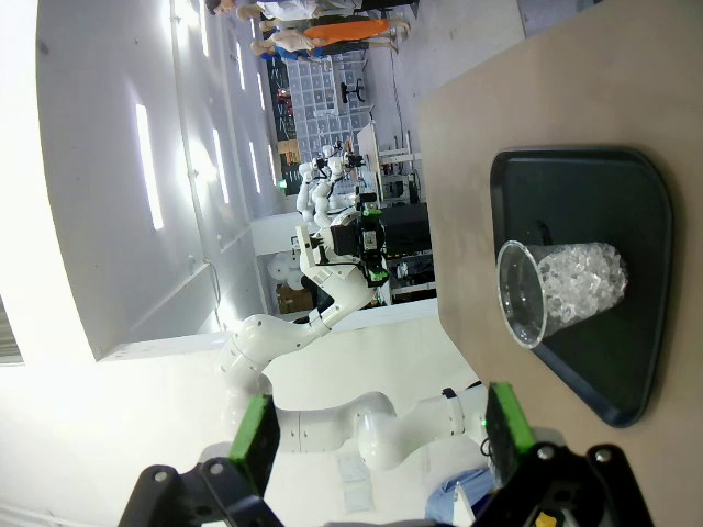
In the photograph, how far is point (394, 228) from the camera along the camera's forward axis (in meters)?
2.786

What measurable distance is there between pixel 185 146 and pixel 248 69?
377.5 centimetres

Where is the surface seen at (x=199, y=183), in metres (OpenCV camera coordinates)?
(-1.686, -1.029, 4.064)

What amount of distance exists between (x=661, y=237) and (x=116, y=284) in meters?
2.746

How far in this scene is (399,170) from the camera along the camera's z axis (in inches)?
171.73

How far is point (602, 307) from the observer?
29.8 centimetres

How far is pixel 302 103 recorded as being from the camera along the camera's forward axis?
21.224 feet

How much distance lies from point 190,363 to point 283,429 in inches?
49.97

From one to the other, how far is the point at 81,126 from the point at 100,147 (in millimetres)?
242

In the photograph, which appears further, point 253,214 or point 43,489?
point 253,214

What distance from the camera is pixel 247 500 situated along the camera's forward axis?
86 mm

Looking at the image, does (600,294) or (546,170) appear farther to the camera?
(546,170)

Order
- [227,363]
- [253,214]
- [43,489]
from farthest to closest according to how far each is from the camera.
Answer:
1. [253,214]
2. [43,489]
3. [227,363]

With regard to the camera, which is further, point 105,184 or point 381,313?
point 105,184

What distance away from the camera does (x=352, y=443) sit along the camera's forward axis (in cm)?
210.5

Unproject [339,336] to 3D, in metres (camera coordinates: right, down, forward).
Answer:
(-0.056, 0.299, 1.936)

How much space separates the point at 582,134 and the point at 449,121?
409mm

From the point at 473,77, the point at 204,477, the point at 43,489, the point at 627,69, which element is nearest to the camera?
the point at 204,477

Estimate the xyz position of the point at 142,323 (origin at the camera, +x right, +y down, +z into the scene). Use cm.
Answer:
(-151.8, 34.1, 256.9)

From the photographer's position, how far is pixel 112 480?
2.112 metres

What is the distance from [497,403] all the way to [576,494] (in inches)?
1.78

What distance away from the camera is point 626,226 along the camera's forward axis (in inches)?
11.25

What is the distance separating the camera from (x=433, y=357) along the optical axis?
198.7 cm
